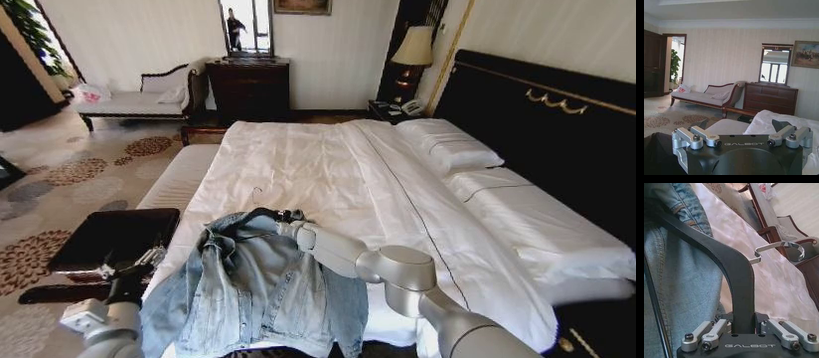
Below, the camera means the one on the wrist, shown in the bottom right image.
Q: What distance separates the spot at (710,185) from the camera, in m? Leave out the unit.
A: 2.596
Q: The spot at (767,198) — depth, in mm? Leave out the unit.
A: 3694
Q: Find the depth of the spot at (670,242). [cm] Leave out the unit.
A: 33.6
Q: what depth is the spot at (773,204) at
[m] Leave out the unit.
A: 4.080
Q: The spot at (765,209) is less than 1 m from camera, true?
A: no
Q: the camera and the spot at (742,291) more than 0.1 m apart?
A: yes
